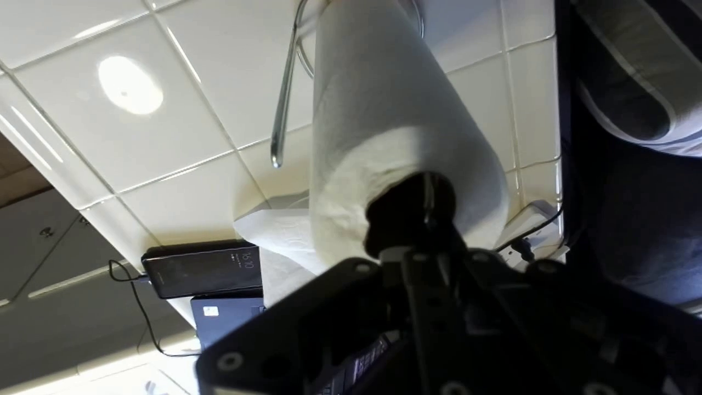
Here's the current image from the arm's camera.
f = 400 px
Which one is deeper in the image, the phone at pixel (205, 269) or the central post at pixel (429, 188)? the phone
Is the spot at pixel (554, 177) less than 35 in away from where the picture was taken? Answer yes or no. yes
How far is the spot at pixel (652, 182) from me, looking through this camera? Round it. 32 in
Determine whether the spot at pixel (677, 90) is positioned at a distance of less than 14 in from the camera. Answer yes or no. no
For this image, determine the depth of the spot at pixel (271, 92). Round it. 16 in
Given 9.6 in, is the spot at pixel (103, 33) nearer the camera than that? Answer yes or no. no
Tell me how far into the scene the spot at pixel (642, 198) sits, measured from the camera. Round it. 33 in
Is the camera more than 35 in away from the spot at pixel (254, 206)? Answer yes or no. no
